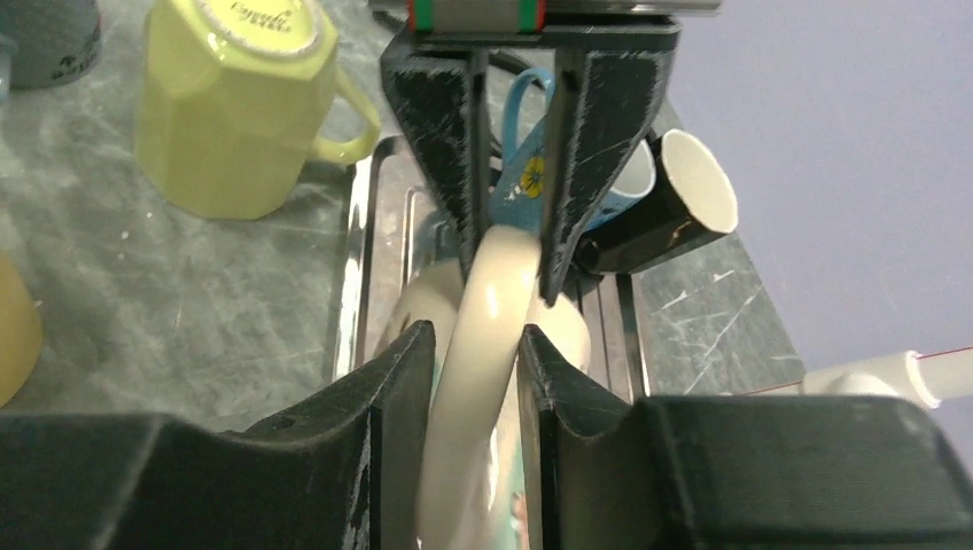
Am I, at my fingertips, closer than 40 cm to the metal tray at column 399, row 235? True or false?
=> True.
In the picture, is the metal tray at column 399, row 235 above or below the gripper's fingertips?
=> Above.
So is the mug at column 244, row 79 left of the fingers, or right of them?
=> Left.
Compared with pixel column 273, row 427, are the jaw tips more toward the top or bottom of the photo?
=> Top.
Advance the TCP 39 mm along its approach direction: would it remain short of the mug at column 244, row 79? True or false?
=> True.
